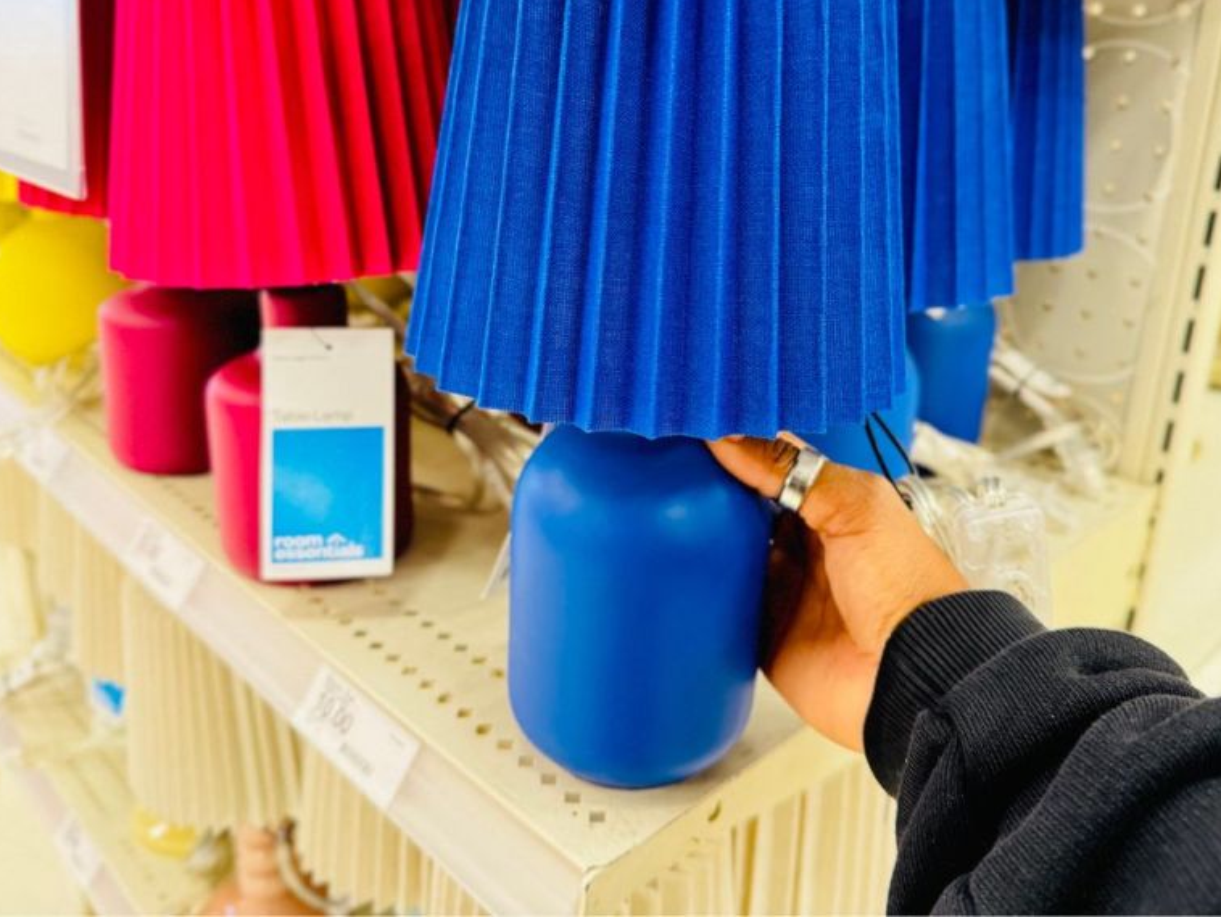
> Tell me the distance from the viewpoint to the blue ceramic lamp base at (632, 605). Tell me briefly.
47.2 centimeters.
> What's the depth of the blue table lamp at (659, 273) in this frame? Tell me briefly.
Approximately 42.4 centimeters.
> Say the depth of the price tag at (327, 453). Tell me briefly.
Somewhere near 60.5 centimeters.
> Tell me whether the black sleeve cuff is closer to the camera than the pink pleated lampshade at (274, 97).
Yes
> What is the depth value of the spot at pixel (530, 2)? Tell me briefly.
Maybe 42.9 centimeters.
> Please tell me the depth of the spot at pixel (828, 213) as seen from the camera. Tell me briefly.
Approximately 43.5 centimeters.
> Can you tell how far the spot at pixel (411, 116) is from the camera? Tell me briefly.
Approximately 61.2 centimeters.
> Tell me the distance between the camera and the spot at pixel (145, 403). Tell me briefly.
Close to 73.1 centimeters.
